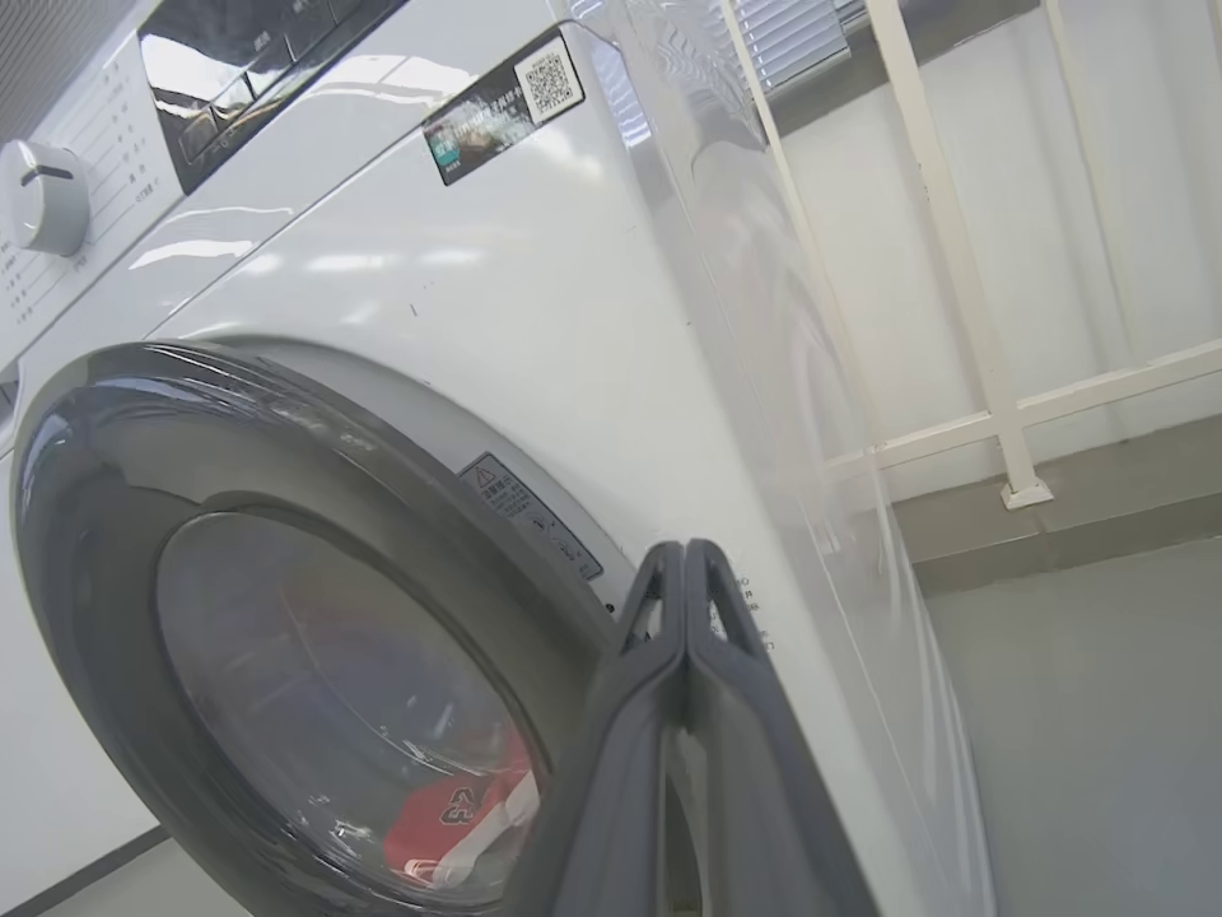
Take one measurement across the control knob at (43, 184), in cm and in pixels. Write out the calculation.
Physical size ≈ 5.3 cm
Opposite edges: (31, 250), (51, 147)
Size in the image = √((51 - 31)² + (250 - 147)²) = 105 px
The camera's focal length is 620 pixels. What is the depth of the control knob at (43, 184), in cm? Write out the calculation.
Depth = focal length × physical size / size in the image = 620 × 5.3 / 105 = 31.3 cm
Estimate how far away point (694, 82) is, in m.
0.35
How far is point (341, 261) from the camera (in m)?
0.26
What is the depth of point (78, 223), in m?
0.30
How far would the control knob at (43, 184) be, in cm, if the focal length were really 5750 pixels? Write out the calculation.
Depth = focal length × physical size / size in the image = 5750 × 5.3 / 105 = 290.2 cm
